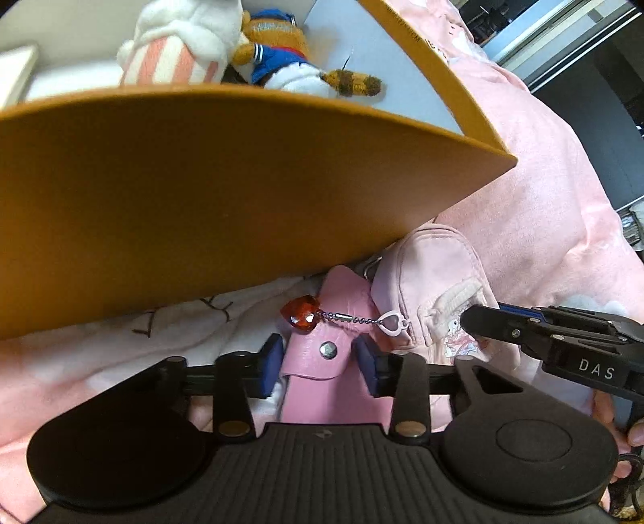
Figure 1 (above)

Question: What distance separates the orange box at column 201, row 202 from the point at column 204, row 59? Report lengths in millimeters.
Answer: 120 mm.

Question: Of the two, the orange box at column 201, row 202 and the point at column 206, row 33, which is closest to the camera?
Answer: The orange box at column 201, row 202.

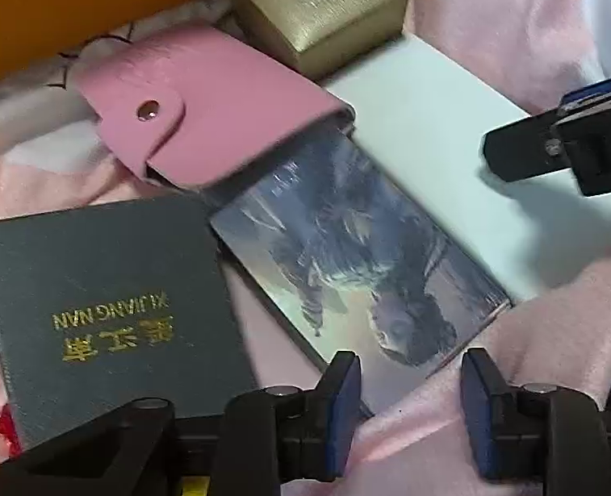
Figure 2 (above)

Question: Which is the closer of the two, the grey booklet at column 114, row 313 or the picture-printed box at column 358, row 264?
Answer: The grey booklet.

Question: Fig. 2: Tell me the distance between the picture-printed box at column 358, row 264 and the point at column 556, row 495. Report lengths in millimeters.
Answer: 128 mm.

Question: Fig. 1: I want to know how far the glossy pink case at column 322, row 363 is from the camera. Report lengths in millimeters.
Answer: 133 mm.

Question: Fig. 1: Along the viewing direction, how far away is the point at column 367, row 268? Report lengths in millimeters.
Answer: 183 mm.

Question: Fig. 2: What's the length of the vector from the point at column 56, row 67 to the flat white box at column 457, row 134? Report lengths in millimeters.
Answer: 172 mm.

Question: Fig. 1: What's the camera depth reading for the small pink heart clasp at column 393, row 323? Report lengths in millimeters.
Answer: 151 mm.

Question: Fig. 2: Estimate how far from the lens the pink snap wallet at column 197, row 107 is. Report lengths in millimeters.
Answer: 219 mm.

